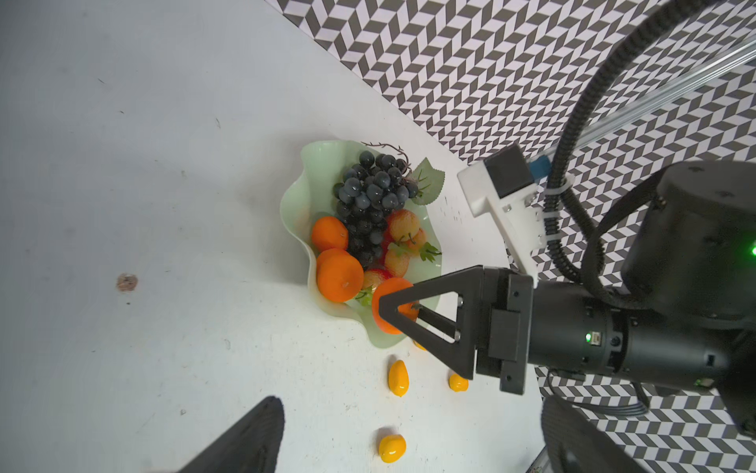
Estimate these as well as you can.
Which direction and how far sideways to align the fingertips with the strawberry located at (403, 220)?
=> Right by 0.7 cm.
how far do my fingers have to go to hit the fruit bowl located at (308, 202), each way
=> Left by 9.0 cm, up by 0.7 cm, forward by 19.8 cm.
What distance is the orange fruit located at (329, 235) from the robot's fingertips?
=> Roughly 21.3 cm.
How far is the strawberry located at (403, 220) in front of your fingers, counting only the direction they point?
=> Roughly 24.2 cm.
